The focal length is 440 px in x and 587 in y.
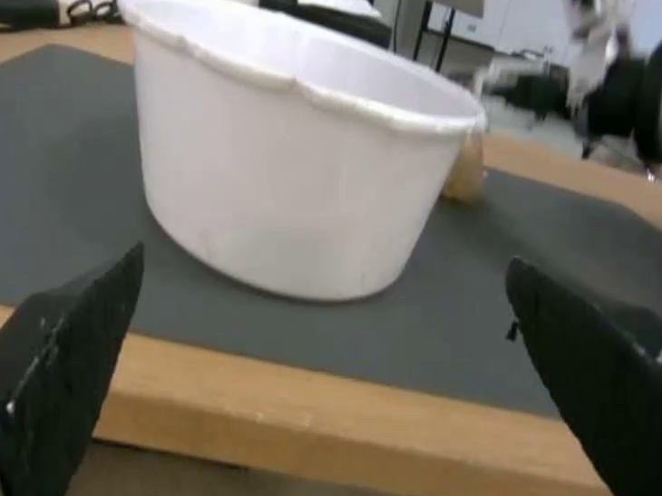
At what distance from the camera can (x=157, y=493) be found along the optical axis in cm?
102.5

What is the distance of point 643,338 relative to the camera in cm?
8.8

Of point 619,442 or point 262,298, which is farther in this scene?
point 262,298

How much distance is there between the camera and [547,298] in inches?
4.34

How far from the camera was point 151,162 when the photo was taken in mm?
245

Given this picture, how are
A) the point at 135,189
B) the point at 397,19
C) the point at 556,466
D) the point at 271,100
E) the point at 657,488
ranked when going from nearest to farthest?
the point at 657,488 < the point at 271,100 < the point at 556,466 < the point at 135,189 < the point at 397,19

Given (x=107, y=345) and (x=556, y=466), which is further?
(x=556, y=466)

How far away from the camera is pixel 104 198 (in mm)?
272

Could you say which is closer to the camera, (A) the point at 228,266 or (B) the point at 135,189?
(A) the point at 228,266

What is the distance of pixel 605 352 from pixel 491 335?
0.20 meters

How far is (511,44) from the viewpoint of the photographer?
105.40 inches

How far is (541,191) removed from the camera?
0.60 metres

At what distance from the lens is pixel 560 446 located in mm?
231

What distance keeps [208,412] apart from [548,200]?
51.7 centimetres

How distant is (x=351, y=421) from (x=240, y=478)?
40.76 inches

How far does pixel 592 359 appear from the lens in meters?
0.10

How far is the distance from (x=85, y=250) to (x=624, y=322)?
0.776ft

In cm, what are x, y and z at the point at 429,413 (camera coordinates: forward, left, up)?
(21.9, -4.8, -6.1)

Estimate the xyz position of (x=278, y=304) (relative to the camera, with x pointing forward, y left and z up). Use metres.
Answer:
(0.244, 0.029, -0.024)

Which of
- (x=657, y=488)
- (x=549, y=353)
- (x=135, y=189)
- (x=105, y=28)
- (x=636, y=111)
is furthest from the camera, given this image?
(x=105, y=28)

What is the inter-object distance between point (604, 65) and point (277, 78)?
34.3cm

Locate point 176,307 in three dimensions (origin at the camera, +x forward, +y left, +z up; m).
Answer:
(0.217, 0.079, -0.023)

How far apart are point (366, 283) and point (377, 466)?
83 millimetres
